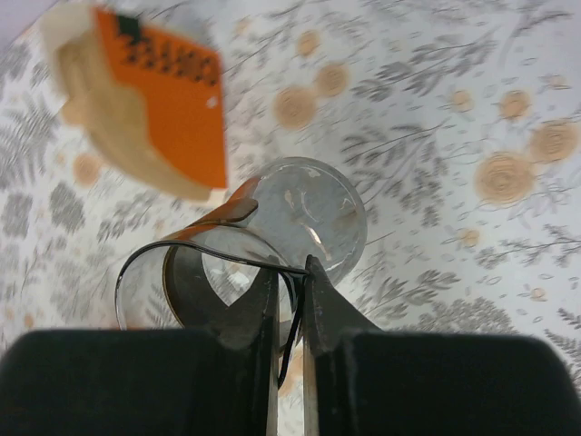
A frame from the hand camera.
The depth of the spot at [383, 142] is 0.298 meters.
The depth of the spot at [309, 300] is 0.097 meters.
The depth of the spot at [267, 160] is 0.335 meters.
